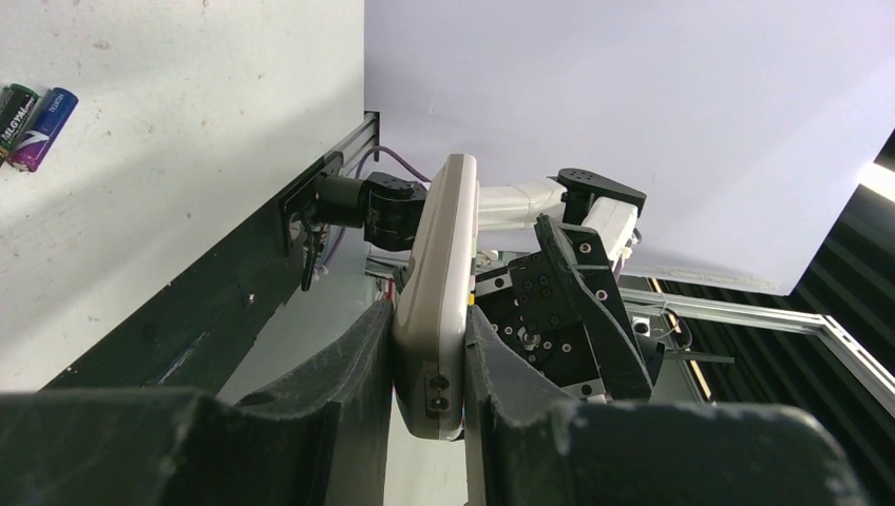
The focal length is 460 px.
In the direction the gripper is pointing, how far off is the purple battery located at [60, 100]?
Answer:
That'd be 11.0 cm.
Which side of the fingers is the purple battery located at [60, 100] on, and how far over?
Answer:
About 17.8 cm to the left.
